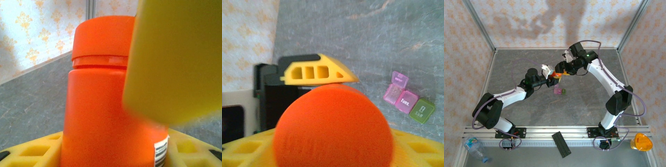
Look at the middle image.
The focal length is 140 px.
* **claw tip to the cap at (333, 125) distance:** 3.6 centimeters
